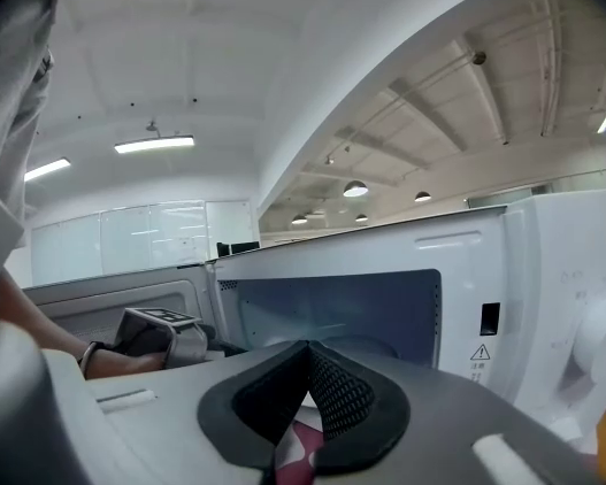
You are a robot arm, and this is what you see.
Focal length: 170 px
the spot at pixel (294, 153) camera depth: 79.2 in
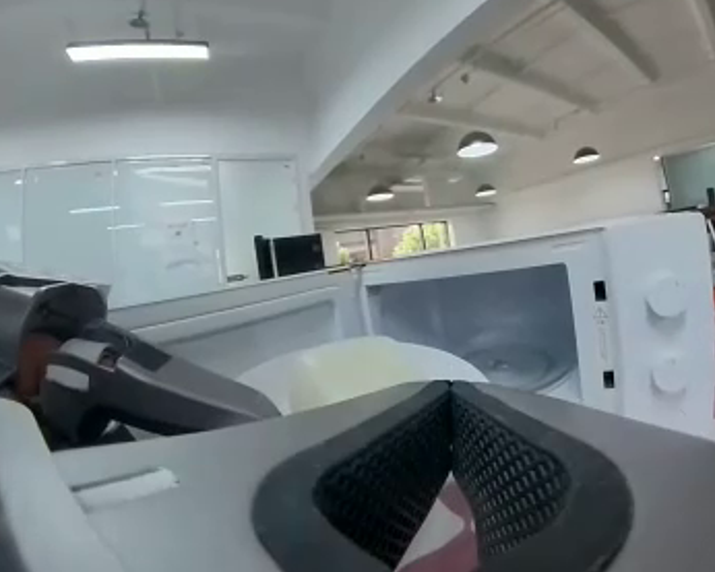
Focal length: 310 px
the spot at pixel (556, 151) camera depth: 171.4 in
